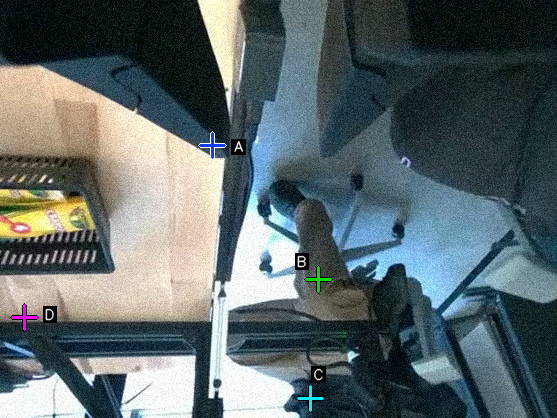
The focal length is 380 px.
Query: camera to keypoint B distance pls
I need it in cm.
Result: 110.0 centimetres
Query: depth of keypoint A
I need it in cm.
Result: 9.6 centimetres
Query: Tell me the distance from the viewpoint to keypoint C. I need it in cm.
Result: 120.6 centimetres
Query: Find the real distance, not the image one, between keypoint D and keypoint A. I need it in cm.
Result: 54.8 centimetres
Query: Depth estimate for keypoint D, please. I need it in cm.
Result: 51.4 centimetres
